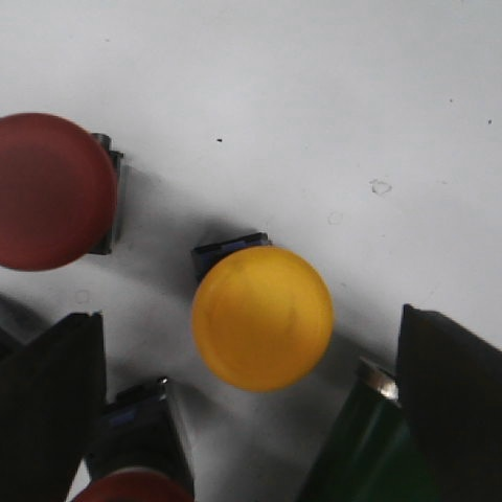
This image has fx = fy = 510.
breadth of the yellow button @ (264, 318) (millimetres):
38
